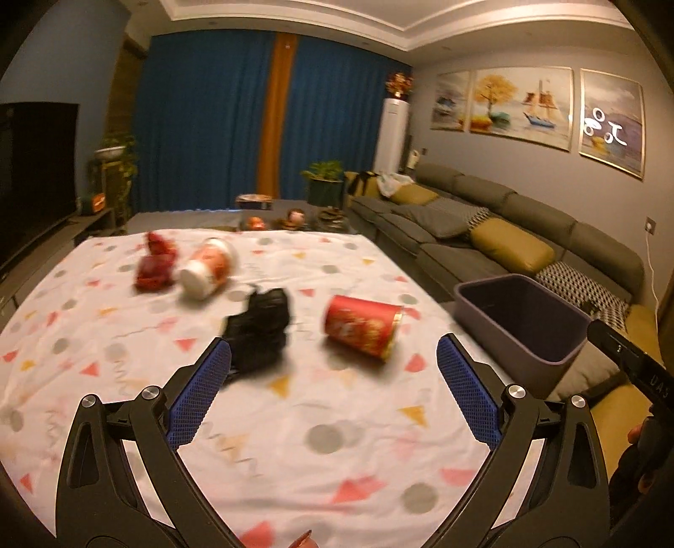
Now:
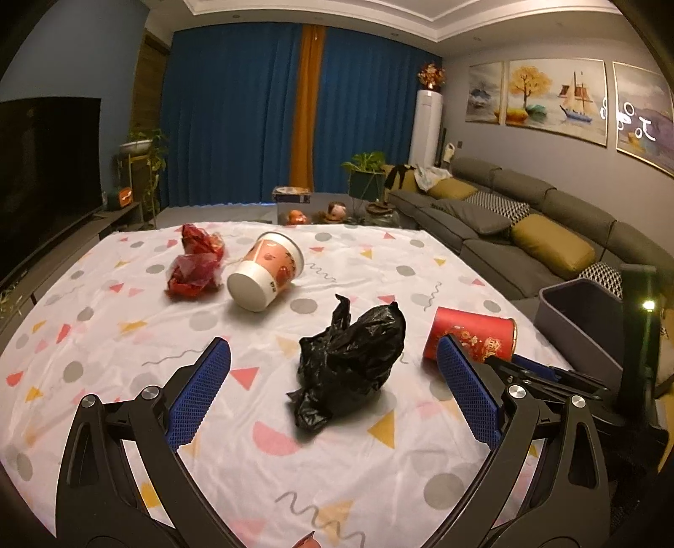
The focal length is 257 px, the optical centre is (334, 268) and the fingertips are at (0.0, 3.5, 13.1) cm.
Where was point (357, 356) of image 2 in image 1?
[254, 324]
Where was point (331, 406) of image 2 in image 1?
[240, 364]
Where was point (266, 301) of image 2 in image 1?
[205, 291]
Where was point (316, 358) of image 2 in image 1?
[231, 327]
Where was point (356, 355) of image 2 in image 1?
[253, 323]
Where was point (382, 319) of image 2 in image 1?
[269, 297]
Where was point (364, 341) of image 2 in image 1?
[257, 313]
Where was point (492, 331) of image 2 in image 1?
[376, 314]
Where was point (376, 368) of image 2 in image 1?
[271, 334]
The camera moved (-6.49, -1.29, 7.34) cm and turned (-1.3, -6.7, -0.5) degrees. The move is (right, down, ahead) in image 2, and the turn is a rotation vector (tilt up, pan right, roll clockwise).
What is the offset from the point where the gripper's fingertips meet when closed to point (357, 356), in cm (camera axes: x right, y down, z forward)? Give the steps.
Same point in image 1: (254, 324)
Lens distortion: too large to triangulate
Depth ≈ 17.0 cm
Right of the camera ≈ 1.6 cm
Down from the camera ≈ 6.1 cm
Offset = (right, down, depth) - fingertips = (1.6, 6.1, 17.0) - (0.0, 3.5, 13.1) = (1.6, 2.6, 3.9) cm
If I closed now, would that point be between the fingertips? no
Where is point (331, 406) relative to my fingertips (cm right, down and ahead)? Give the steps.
Same point in image 1: (240, 364)
Lens distortion: too large to triangulate
Depth ≈ 16.8 cm
Right of the camera ≈ -0.2 cm
Down from the camera ≈ 10.1 cm
Offset = (right, down, depth) - fingertips = (-0.2, 10.1, 16.8) - (0.0, 3.5, 13.1) = (-0.2, 6.6, 3.7) cm
If I closed now, would that point be between the fingertips? no
